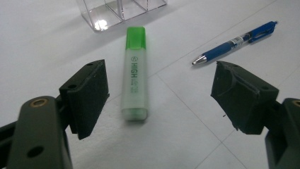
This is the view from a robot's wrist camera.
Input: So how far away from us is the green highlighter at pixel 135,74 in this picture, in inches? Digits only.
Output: 6.0
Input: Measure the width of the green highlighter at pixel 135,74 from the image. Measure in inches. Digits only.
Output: 0.9
